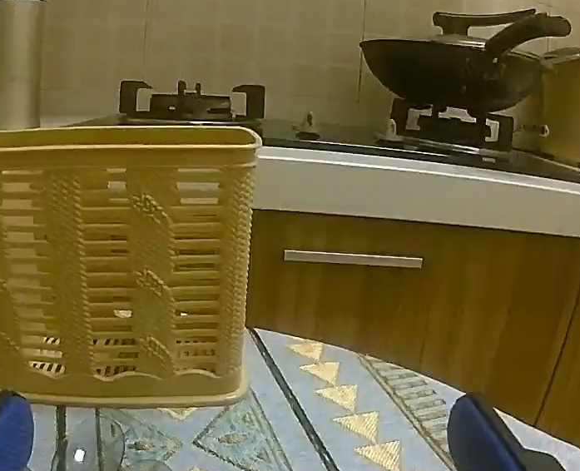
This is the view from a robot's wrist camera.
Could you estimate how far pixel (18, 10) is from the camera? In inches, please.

Roughly 19.8 inches.

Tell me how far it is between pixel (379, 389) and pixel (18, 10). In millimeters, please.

Roughly 558 millimeters.

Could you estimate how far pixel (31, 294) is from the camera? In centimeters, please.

Roughly 24.4 centimeters.

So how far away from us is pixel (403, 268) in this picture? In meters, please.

Roughly 0.530 meters.

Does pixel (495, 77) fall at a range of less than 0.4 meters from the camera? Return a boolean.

False

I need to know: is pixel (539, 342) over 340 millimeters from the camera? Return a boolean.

True

